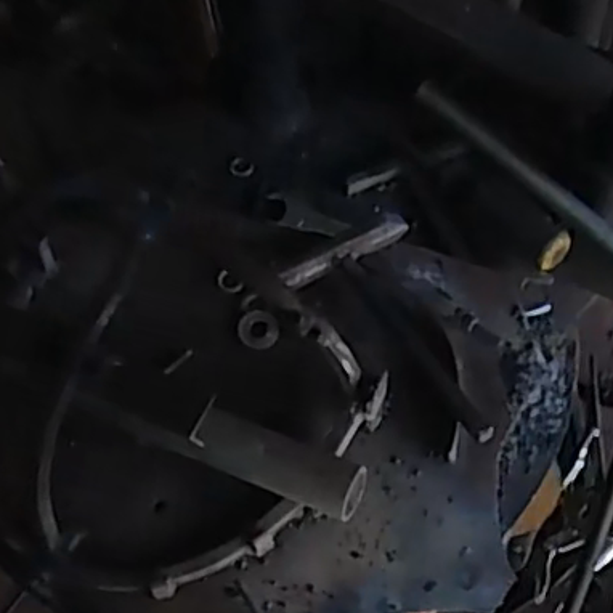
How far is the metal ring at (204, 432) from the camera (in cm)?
49.5
